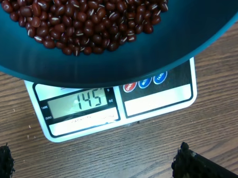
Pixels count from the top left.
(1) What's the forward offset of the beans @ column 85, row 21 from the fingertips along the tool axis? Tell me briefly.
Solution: 2 in from the fingertips.
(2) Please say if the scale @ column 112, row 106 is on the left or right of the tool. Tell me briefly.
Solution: My answer: right.
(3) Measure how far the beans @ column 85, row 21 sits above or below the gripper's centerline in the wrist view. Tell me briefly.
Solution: Jog 3 in up.
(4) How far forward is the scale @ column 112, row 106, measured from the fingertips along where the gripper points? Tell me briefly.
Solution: Around 3 in forward.
